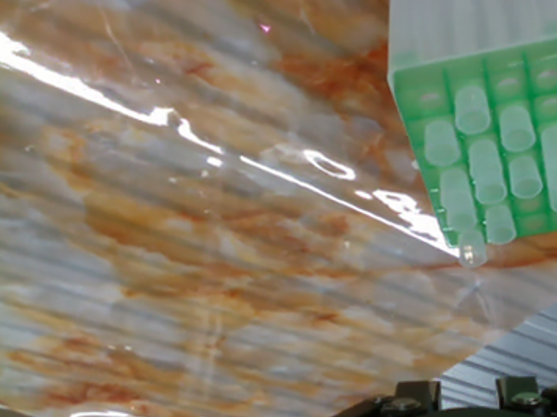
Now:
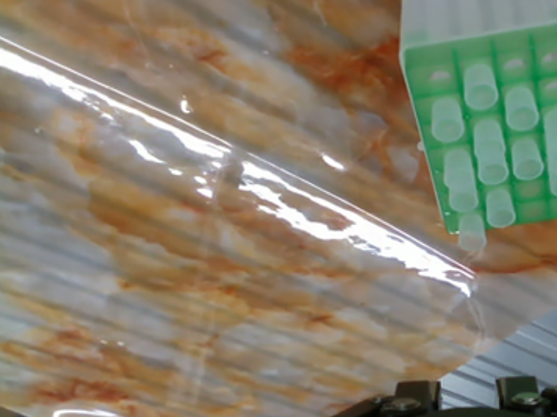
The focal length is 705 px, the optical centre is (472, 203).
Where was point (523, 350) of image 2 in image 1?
[531, 339]
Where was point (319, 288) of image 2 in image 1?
[324, 288]
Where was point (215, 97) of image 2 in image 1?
[205, 109]
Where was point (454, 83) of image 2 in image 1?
[446, 105]
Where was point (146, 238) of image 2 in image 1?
[146, 247]
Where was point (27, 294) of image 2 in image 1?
[31, 305]
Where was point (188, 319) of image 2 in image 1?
[194, 323]
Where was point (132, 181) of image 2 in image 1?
[127, 194]
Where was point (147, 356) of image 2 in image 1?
[156, 359]
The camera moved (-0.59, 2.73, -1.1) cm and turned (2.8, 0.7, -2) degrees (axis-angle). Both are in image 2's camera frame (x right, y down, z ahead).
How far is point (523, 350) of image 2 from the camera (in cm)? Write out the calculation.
Same point in image 1: (531, 339)
Lens distortion: small
Corrected for the turn = (531, 339) rotated by (-2.8, -0.7, 2) degrees = (517, 377)
Disparity in y = 377 − 350 = 27 px
Pixels from centre = 377 − 203 = 174 px
Depth = (focal length × move down − pixels from centre × move ahead) / disparity = (705 × 2.73 − 174 × (-1.1)) / 27 = (1924.65 − (-191.4)) / 27 = 2116.05 / 27 = 78.4 cm
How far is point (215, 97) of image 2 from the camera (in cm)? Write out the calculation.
Same point in image 1: (205, 109)
Lens distortion: small
Corrected for the turn = (205, 109) rotated by (-2.8, -0.7, 2) degrees = (199, 134)
Disparity in y = 134 − 97 = 37 px
Pixels from centre = 134 − 203 = -69 px
Depth = (focal length × move down − pixels from centre × move ahead) / disparity = (705 × 2.73 − (-69) × (-1.1)) / 37 = (1924.65 − 75.9) / 37 = 1848.75 / 37 = 50.0 cm
